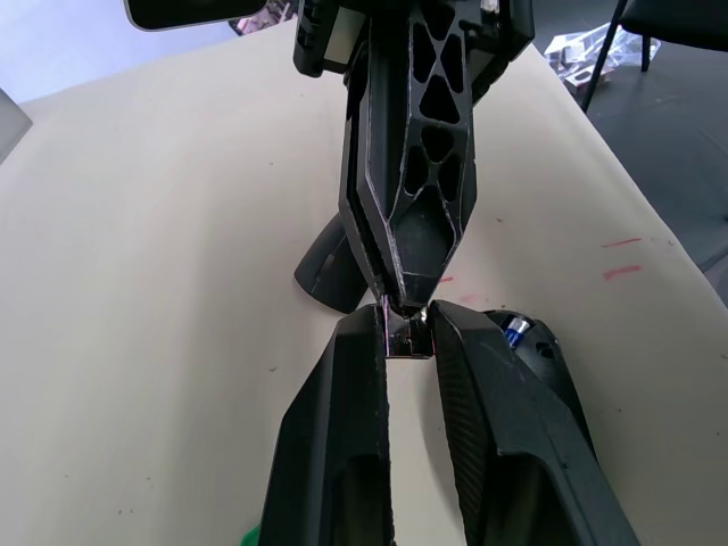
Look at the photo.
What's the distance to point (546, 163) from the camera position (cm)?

about 31.8 cm

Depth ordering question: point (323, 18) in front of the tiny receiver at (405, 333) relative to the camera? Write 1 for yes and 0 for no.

0

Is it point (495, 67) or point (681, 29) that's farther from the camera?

point (681, 29)

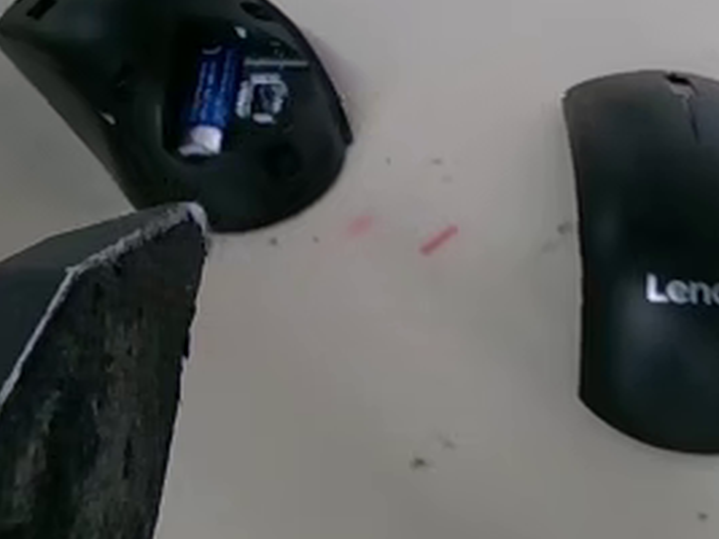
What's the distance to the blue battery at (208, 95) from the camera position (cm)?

about 25.3 cm

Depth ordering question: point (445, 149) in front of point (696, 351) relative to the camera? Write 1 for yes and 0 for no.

0

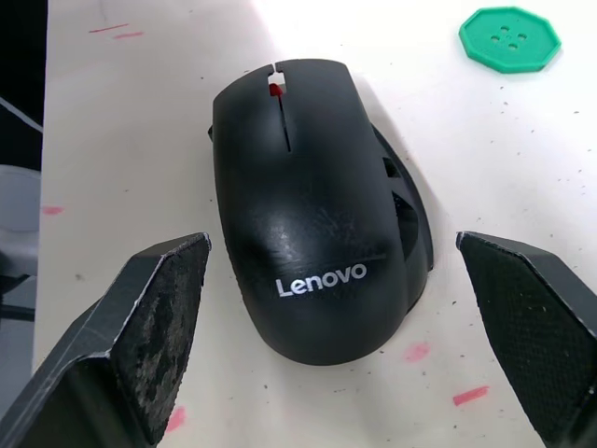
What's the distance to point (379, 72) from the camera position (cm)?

about 18.3 cm

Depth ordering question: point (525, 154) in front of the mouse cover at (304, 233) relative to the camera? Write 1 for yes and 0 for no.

0

